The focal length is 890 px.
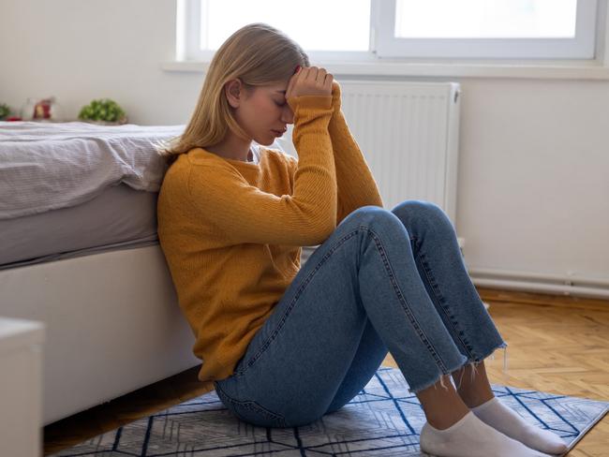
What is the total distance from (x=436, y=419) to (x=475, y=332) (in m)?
0.19

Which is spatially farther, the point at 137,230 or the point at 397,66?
the point at 397,66

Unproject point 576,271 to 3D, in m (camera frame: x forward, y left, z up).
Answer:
(3.00, -0.91, -0.14)

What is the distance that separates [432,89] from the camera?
2.98 meters

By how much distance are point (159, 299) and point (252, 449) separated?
0.35m

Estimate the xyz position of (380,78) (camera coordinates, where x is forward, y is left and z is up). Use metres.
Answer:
(3.21, -0.27, 0.54)

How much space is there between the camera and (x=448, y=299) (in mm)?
1574

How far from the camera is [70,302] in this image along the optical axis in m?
1.51

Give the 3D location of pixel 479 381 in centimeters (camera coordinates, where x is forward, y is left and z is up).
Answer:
(160, -31, -27)

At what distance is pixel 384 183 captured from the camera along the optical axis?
10.2 feet

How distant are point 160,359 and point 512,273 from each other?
1646 mm

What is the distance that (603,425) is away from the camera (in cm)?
177

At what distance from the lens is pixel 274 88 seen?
158 cm

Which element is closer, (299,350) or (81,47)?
(299,350)

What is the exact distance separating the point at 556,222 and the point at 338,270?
176 cm

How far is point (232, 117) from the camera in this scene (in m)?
1.59

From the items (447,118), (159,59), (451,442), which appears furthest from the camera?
(159,59)

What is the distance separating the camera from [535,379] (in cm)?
210

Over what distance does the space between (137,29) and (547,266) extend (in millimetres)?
1832

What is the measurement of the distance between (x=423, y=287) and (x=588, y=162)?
5.71 feet

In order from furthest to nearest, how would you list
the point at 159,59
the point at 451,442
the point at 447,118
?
the point at 159,59 → the point at 447,118 → the point at 451,442

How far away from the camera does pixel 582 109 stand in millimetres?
2945

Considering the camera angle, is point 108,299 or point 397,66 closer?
point 108,299
